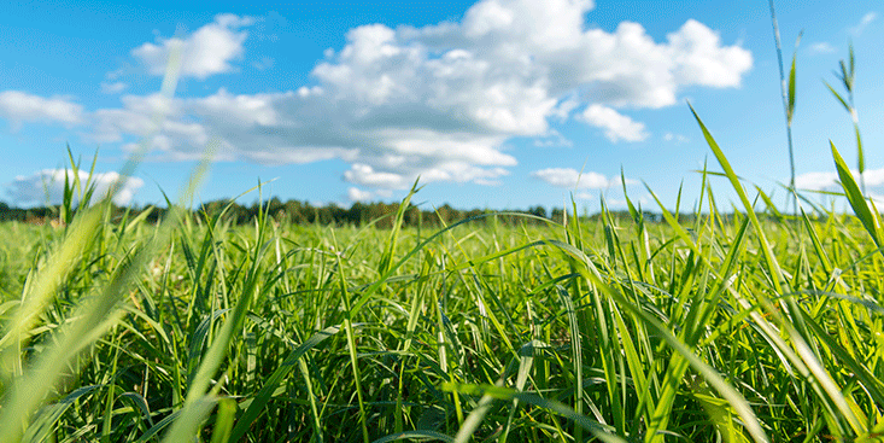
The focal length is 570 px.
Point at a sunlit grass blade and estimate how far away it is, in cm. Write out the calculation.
Position in the image: (856, 198)
Edge pixels: (829, 143), (883, 252)
Span in pixels = √((883 - 829)² + (252 - 143)²) = 122 px
True span ≈ 10.0 cm
Depth = focal length · true span / span in pixels = 570 · 10.0 / 122 = 46.7 cm
